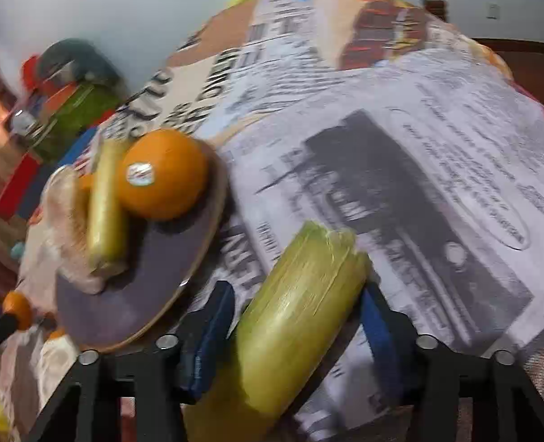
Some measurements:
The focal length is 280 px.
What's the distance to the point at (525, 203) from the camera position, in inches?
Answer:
4.5 in.
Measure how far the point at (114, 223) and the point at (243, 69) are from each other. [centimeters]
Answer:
27.7 cm.
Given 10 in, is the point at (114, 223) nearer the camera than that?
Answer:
Yes.
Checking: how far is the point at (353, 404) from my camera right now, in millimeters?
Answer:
94 mm.
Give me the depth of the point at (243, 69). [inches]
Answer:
13.5 in.
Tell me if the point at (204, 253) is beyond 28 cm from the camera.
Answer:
No.
